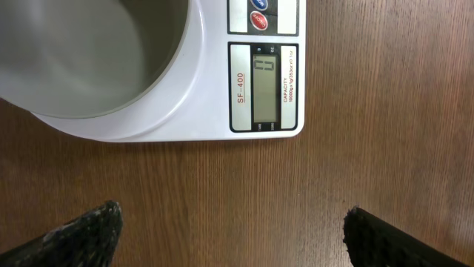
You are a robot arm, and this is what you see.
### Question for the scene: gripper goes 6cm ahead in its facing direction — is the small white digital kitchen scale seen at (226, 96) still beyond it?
yes

